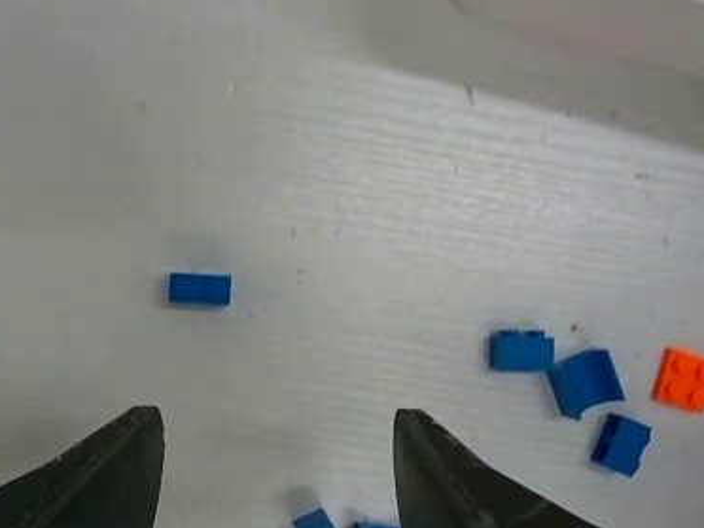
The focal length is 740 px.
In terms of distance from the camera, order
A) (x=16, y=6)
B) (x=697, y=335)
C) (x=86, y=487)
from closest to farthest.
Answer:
(x=86, y=487) < (x=16, y=6) < (x=697, y=335)

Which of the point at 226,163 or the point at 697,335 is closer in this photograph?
the point at 226,163

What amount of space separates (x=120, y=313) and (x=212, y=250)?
2.9 centimetres

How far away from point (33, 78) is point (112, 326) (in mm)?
67

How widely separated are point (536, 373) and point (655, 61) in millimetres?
93

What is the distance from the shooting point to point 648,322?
22.1 centimetres

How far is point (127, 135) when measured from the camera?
0.195m

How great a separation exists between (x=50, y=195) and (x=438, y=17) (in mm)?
116

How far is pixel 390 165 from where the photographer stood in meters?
0.209

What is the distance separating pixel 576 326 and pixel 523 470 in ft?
0.145

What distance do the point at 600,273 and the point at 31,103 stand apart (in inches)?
6.43

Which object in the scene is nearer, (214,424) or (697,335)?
(214,424)

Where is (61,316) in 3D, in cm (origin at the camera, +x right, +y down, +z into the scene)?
(-7.6, 1.4, 18.9)

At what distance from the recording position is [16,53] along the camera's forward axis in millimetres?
191

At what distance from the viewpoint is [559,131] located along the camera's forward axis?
21.9 centimetres

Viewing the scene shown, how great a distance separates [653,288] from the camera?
222mm

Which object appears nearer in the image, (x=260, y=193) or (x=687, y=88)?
(x=260, y=193)

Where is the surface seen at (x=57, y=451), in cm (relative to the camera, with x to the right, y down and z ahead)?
(-7.7, 4.9, 18.7)

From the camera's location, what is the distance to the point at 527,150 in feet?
0.711

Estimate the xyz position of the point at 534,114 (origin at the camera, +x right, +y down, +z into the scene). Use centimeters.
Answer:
(5.1, -4.2, 21.8)

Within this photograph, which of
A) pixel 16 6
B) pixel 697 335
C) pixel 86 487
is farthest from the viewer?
pixel 697 335

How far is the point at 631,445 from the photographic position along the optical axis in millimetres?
211

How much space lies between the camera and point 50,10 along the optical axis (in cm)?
19.4
